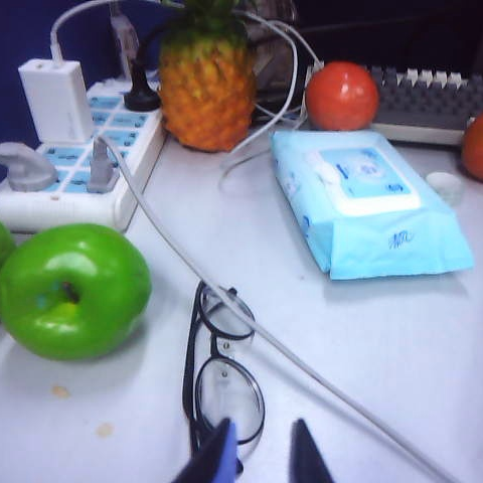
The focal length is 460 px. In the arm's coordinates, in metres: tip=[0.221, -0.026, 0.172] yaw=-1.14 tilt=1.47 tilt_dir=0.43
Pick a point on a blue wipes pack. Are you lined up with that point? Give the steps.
Blue wipes pack: at (365, 206)
Spot straight below the gripper: below the picture
Offset right in the picture ≈ 0.057 m
Offset up in the picture ≈ 0.265 m
Picture right, in the arm's axes = (cos(yaw), sin(yaw)) = (cos(-1.14), sin(-1.14)) = (0.418, -0.909)
Picture up, in the arm's axes = (-sin(yaw), cos(yaw)) = (0.909, 0.418)
Move = offset right · picture right + offset up · picture up = 0.057 · (0.418, -0.909) + 0.265 · (0.909, 0.418) = (0.265, 0.059) m
Target = tip + move = (0.221, -0.026) + (0.265, 0.059) = (0.486, 0.033) m
Distance to move = √(0.265² + 0.059²) = 0.271 m
Lined up (within 0.02 m)? 0.271 ≥ 0.02, so no
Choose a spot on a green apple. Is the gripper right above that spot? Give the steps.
Green apple: at (71, 292)
Spot straight below the gripper: below the picture
Offset right in the picture ≈ -0.124 m
Offset up in the picture ≈ 0.142 m
Picture right, in the arm's axes = (cos(yaw), sin(yaw)) = (cos(-1.14), sin(-1.14)) = (0.418, -0.909)
Picture up, in the arm's axes = (-sin(yaw), cos(yaw)) = (0.909, 0.418)
Move = offset right · picture right + offset up · picture up = -0.124 · (0.418, -0.909) + 0.142 · (0.909, 0.418) = (0.077, 0.172) m
Target = tip + move = (0.221, -0.026) + (0.077, 0.172) = (0.298, 0.146) m
Distance to move = √(0.077² + 0.172²) = 0.188 m
Lined up (within 0.02 m)? 0.188 ≥ 0.02, so no
